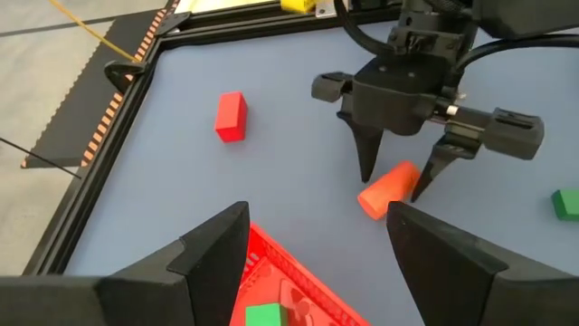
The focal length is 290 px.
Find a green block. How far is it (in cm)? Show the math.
Location: (565, 196)
Edges: (565, 189), (565, 219)
Size in the image = 219 - 189 = 30 px
Physical size ≈ 2.6 cm
Distance = focal length · physical size / size in the image = 290 · 2.6 / 30 = 25.1 cm
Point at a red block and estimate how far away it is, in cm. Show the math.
Location: (232, 112)
Edges: (230, 92), (230, 141)
Size in the image = 141 - 92 = 49 px
Physical size ≈ 6.5 cm
Distance = focal length · physical size / size in the image = 290 · 6.5 / 49 = 38.5 cm
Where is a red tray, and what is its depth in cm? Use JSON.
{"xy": [278, 282], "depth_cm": 27.8}
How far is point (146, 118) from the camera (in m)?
0.439
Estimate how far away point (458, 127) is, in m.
0.203
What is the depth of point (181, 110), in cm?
43.1
